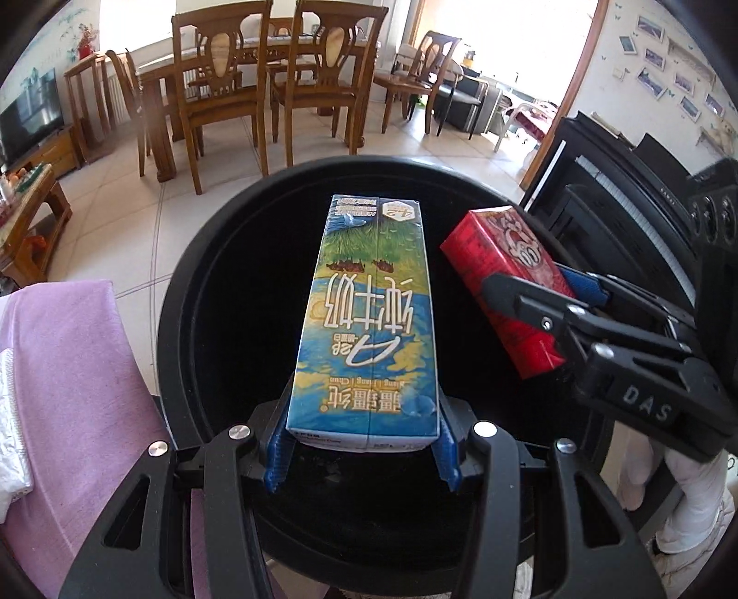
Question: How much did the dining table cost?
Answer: I can't tell the dining table's price from a photo.

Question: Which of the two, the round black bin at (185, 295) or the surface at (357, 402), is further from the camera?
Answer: The round black bin at (185, 295)

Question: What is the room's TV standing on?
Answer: A low wooden cabinet

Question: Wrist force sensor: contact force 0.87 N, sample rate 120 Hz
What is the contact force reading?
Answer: 0.87 N

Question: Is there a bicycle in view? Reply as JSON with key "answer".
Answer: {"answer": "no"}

